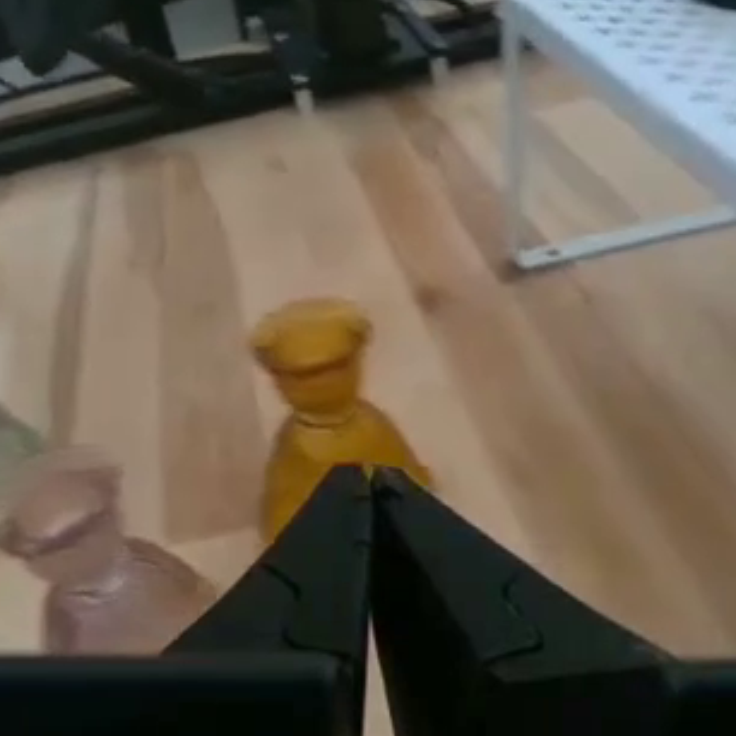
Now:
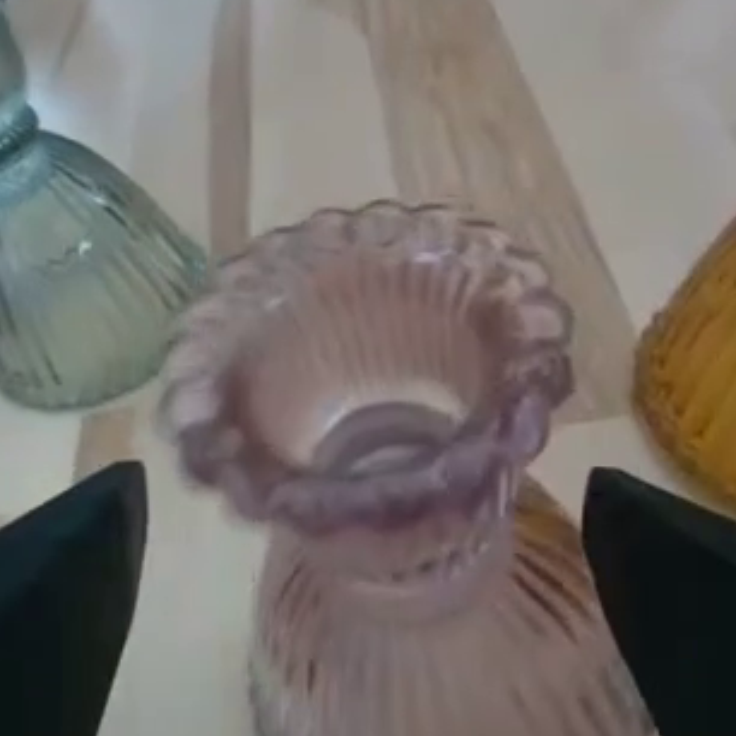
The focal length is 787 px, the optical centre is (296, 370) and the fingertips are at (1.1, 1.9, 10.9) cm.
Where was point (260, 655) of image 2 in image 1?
[39, 637]
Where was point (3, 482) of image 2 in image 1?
out of view
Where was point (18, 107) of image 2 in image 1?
out of view
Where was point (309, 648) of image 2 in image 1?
[57, 626]
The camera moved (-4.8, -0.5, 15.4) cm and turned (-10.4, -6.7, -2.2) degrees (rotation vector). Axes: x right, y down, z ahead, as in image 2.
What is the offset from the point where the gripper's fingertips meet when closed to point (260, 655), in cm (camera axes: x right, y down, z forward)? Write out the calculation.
Same point in image 1: (39, 637)
Lens distortion: small
Corrected for the turn = (39, 637) rotated by (10.4, 6.7, 2.2) degrees = (139, 472)
Shift in y = 472 - 655 = -183 px
Pixels from centre = 472 - 370 = 102 px
Depth = (focal length × move down - pixels from centre × move ahead) / shift = (787 × (-0.5) - 102 × 15.4) / (-183) = (-393.5 - 1570.8) / (-183) = -1964.3 / (-183) = 10.7 cm
Right of the camera = (x - centre x) × depth / focal length = (260 - 296) × 10.7 / 787 = -0.5 cm
Down from the camera = (y - centre y) × depth / focal length = (655 - 370) × 10.7 / 787 = 3.9 cm
Offset = (right, down, depth) - fingertips = (-0.5, 3.9, 10.7) - (1.1, 1.9, 10.9) = (-1.6, 2.0, -0.2) cm
Would the fingertips close on that exact spot? no
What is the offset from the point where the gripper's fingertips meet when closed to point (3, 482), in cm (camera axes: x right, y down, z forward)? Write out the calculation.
Same point in image 1: out of view, so can't triangulate
Depth by eye ≈ 19.0 cm
Right of the camera = (x - centre x) × depth / focal length = (3 - 296) × 19.0 / 787 = -7.1 cm
Down from the camera = (y - centre y) × depth / focal length = (482 - 370) × 19.0 / 787 = 2.7 cm
Offset = (right, down, depth) - fingertips = (-7.1, 2.7, 19.0) - (1.1, 1.9, 10.9) = (-8.2, 0.8, 8.1) cm
Would the fingertips close on that exact spot? no
